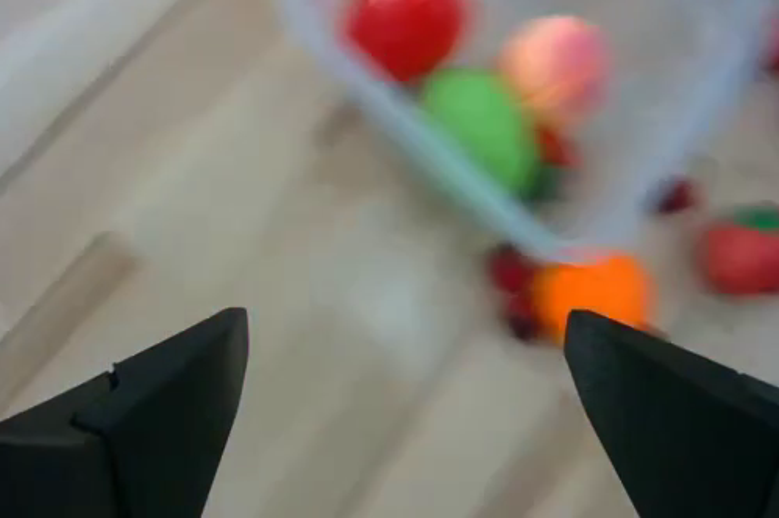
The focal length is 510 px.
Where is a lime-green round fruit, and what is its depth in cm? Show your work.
Location: (469, 102)
Endpoints: (439, 72), (535, 171)
Span in pixels = √((535 − 439)² + (171 − 72)²) = 138 px
Physical span ≈ 6.2 cm
Depth = focal length × physical span ÷ span in pixels = 510 × 6.2 ÷ 138 = 22.9 cm
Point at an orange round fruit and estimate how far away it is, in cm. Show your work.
Location: (606, 286)
Endpoints: (536, 308), (651, 287)
Span in pixels = √((651 − 536)² + (308 − 287)²) = 117 px
Physical span ≈ 5.4 cm
Depth = focal length × physical span ÷ span in pixels = 510 × 5.4 ÷ 117 = 23.5 cm
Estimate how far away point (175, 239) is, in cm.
23.8
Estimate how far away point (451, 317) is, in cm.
25.5
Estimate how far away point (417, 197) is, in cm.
26.1
